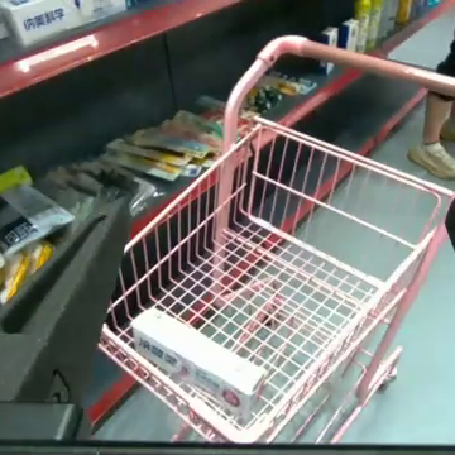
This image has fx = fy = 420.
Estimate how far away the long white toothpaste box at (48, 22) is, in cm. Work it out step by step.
Actual size ≈ 11.4 cm
Opposite edges: (6, 22), (81, 22)
Size in the image = 81 - 6 = 75 px
Distance = focal length * actual size / size in the image = 420 * 11.4 / 75 = 63.8 cm
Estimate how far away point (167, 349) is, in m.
0.572
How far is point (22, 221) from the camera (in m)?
0.847
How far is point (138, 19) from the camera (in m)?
0.755
